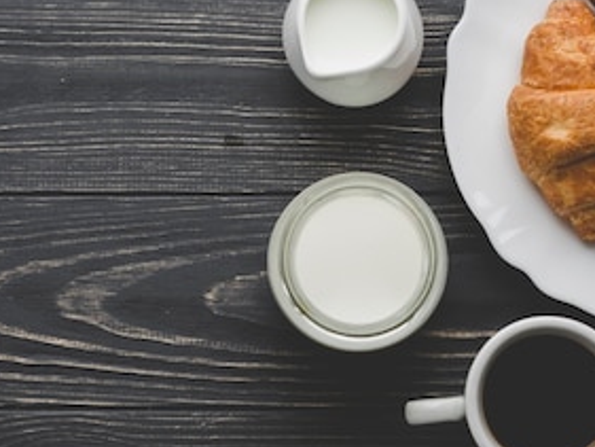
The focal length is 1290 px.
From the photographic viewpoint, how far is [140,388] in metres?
1.16

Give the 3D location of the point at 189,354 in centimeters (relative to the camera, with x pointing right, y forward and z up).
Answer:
(-10, 116, -12)

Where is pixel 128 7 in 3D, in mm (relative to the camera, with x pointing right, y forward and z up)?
(-155, 1187, 197)

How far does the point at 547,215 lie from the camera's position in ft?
3.61

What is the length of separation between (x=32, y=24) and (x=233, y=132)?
0.21 metres

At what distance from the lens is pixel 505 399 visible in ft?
3.47

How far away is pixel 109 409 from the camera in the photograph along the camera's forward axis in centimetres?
116

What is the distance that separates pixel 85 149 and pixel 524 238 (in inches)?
15.8

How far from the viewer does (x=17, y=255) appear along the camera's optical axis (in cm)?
117

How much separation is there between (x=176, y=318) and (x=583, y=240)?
0.36 m

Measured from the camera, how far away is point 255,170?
3.84 feet

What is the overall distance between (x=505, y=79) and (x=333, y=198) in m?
0.18

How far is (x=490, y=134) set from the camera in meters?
1.11

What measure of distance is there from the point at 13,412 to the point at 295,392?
26 centimetres

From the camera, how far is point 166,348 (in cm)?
116

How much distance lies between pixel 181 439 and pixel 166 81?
325 millimetres

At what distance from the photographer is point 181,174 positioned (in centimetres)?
117

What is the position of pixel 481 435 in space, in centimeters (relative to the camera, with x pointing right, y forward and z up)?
(15, 103, -17)
